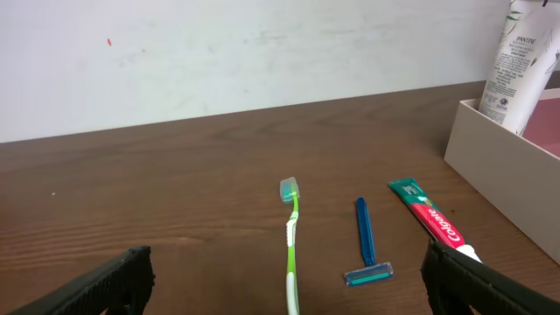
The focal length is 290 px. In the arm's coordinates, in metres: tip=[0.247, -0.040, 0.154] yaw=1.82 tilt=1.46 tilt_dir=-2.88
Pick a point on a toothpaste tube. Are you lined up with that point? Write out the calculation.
Toothpaste tube: at (405, 187)
Going straight down, the gripper lands: below the image
Gap right in the image ~ 0.145 m
Gap up in the image ~ 0.216 m
Image right, in the arm's axes = (cos(yaw), sin(yaw)) = (cos(1.82), sin(1.82)) = (-0.247, 0.969)
Image up, in the arm's axes = (-sin(yaw), cos(yaw)) = (-0.969, -0.247)
Move = gap right * image right + gap up * image up = 0.145 * (-0.247, 0.969) + 0.216 * (-0.969, -0.247) = (-0.245, 0.087) m
Target = tip + move = (0.247, -0.040) + (-0.245, 0.087) = (0.002, 0.047) m
Length of the move = sqrt((-0.245)**2 + 0.087**2) = 0.260 m
Lined up (within 0.02 m)? 0.260 >= 0.02, so no
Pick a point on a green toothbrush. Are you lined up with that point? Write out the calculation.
Green toothbrush: at (289, 185)
Going straight down, the gripper lands: below the image
Gap right in the image ~ 0.001 m
Gap up in the image ~ 0.234 m
Image right, in the arm's axes = (cos(yaw), sin(yaw)) = (cos(1.82), sin(1.82)) = (-0.247, 0.969)
Image up, in the arm's axes = (-sin(yaw), cos(yaw)) = (-0.969, -0.247)
Move = gap right * image right + gap up * image up = 0.001 * (-0.247, 0.969) + 0.234 * (-0.969, -0.247) = (-0.227, -0.057) m
Target = tip + move = (0.247, -0.040) + (-0.227, -0.057) = (0.020, -0.097) m
Length of the move = sqrt((-0.227)**2 + (-0.057)**2) = 0.234 m
Lined up (within 0.02 m)? 0.234 >= 0.02, so no
